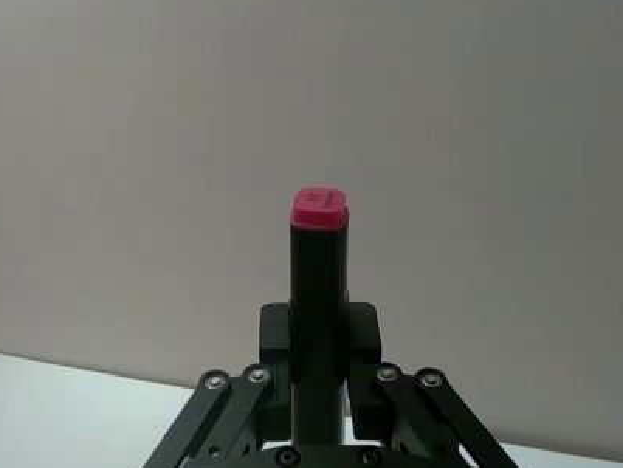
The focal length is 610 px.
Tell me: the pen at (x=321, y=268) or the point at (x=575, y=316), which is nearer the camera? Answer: The pen at (x=321, y=268)
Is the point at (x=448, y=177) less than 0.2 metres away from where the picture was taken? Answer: No
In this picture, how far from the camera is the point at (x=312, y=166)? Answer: 0.394 metres
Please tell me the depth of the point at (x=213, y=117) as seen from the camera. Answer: 0.419 metres
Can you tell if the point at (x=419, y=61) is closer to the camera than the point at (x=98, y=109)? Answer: Yes
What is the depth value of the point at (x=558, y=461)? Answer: 0.386 metres
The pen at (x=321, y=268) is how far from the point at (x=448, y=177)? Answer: 0.214 metres
